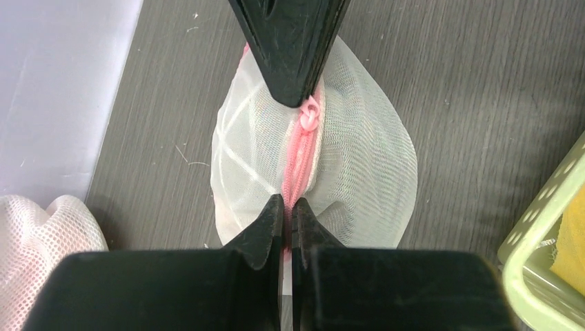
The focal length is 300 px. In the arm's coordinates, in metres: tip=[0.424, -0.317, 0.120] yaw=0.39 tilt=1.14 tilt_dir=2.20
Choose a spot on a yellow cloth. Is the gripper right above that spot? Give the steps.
Yellow cloth: at (567, 267)
Going straight down, the gripper lands at: (347, 213)
Gap right in the image ≈ 0.123 m
Gap up in the image ≈ -0.032 m
Image right, in the arm's axes = (cos(yaw), sin(yaw)) = (cos(0.39), sin(0.39)) = (0.925, 0.380)
Image up, in the arm's axes = (-sin(yaw), cos(yaw)) = (-0.380, 0.925)
Move = gap right · image right + gap up · image up = 0.123 · (0.925, 0.380) + (-0.032) · (-0.380, 0.925) = (0.126, 0.017) m
New position = tip + move = (0.424, -0.317) + (0.126, 0.017) = (0.550, -0.300) m
Length of the move = √(0.126² + 0.017²) = 0.127 m
Lined up (within 0.02 m)? 0.127 ≥ 0.02, so no
